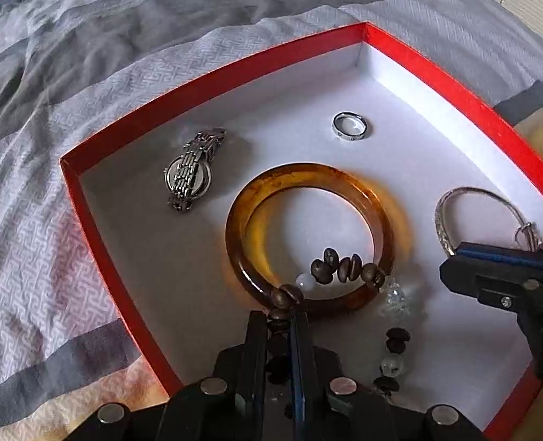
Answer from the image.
Query: Okay, the surface at <306, 11> versus the surface at <116, 74>: which one's closer to the camera?
Result: The surface at <116, 74>
Query: Give me the range from the camera to the surface at <47, 164>.
Result: Roughly 0.175 m
Query: If I'm looking through this camera, how far away is the surface at <276, 65>?
Result: Roughly 0.177 m
Query: what depth is the surface at <154, 380> at
Result: Roughly 0.118 m
Query: Tell me the depth offset from the surface at <342, 319> to the surface at <125, 199>.
Result: Roughly 0.025 m
Query: What distance separates the surface at <276, 65> from the surface at <47, 164>?
Result: Roughly 0.156 m
